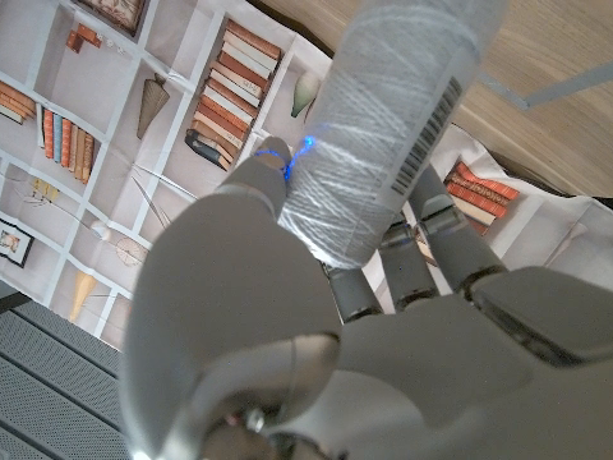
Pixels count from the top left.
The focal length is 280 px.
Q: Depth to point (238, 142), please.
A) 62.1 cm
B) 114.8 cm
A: A)
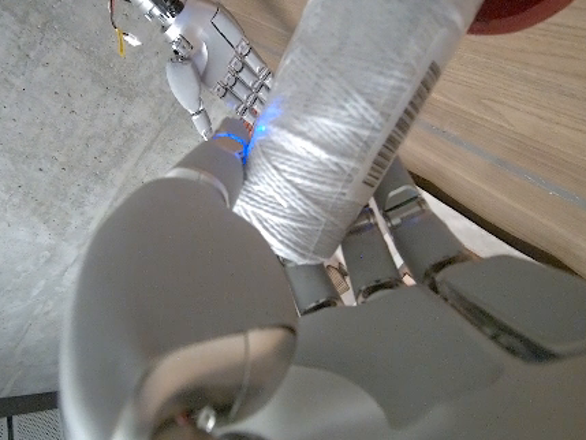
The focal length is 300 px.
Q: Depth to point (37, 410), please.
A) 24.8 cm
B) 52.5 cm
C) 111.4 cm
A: C)
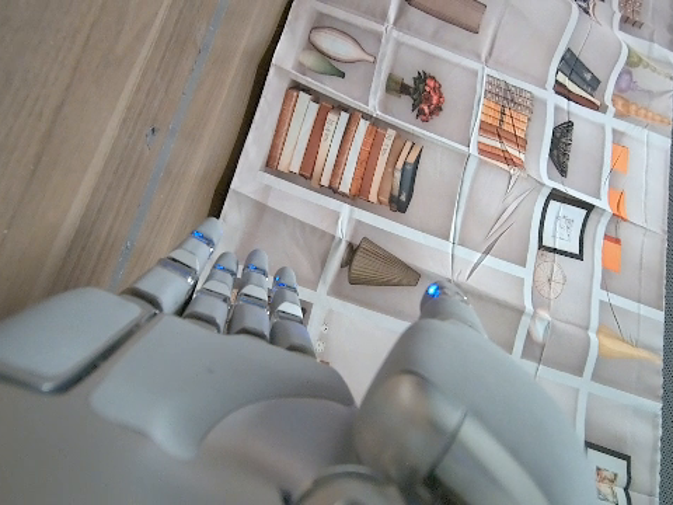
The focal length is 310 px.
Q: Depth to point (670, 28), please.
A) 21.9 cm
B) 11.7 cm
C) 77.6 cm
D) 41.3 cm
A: C)
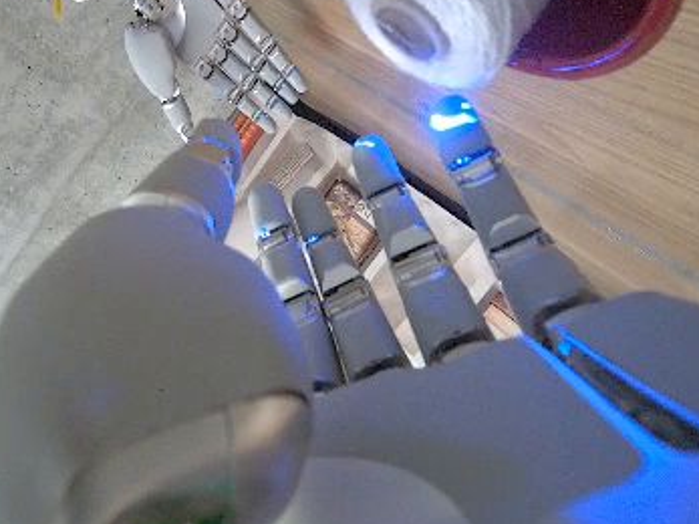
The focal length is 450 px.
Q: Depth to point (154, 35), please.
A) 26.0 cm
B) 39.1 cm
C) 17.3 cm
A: B)
